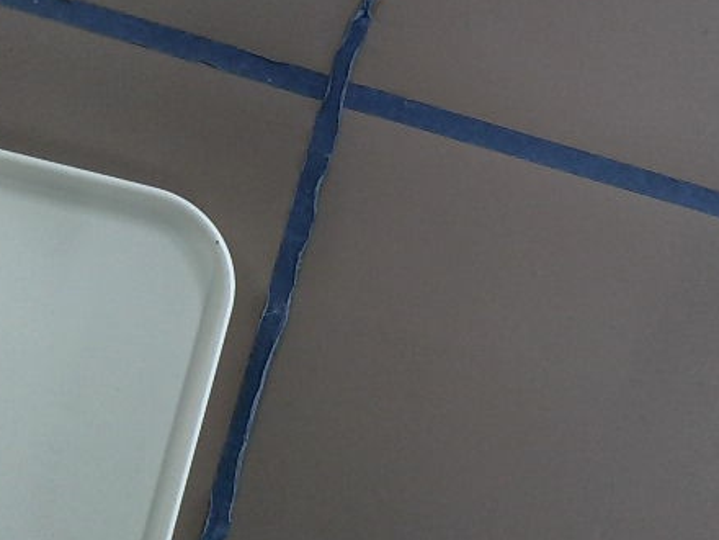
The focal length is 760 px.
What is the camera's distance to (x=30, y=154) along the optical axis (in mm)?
275

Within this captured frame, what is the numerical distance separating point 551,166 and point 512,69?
0.04 m

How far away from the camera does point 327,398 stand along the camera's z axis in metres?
0.28

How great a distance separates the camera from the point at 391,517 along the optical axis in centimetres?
28.5

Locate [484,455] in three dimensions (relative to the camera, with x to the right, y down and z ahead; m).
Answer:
(0.047, 0.070, 0.287)

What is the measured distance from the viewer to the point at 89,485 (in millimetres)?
275

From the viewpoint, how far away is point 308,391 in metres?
0.28

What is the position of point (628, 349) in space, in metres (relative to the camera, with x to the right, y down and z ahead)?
(0.105, 0.031, 0.290)

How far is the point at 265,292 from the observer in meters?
0.28

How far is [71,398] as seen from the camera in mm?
275

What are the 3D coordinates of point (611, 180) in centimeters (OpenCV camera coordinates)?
(9.8, -3.5, 28.9)

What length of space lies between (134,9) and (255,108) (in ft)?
0.18

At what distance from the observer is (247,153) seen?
28.1 cm

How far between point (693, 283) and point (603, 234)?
0.04 metres

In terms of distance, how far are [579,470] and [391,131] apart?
0.486 ft

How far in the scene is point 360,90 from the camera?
0.28 metres

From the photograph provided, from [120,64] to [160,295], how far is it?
0.275 ft

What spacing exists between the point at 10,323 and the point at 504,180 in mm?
183
